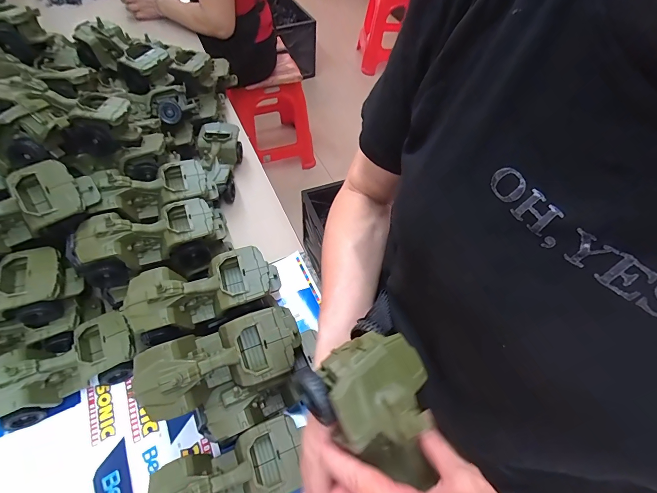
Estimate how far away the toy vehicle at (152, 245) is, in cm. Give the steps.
Edges: (67, 257), (227, 230)
Physical size ≈ 23.5 cm
Apparent size = √((227 − 67)² + (257 − 230)²) = 162 px
Focal length ≈ 340 px
Depth = focal length × physical size ÷ apparent size = 340 × 23.5 ÷ 162 = 49.3 cm
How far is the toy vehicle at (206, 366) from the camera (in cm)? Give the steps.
Edges: (133, 392), (299, 336)
Physical size ≈ 20.9 cm
Apparent size = √((299 − 133)² + (392 − 336)²) = 175 px
Depth = focal length × physical size ÷ apparent size = 340 × 20.9 ÷ 175 = 40.6 cm
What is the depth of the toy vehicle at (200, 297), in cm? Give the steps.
Edges: (121, 311), (275, 273)
Physical size ≈ 20.7 cm
Apparent size = √((275 − 121)² + (311 − 273)²) = 159 px
Depth = focal length × physical size ÷ apparent size = 340 × 20.7 ÷ 159 = 44.3 cm
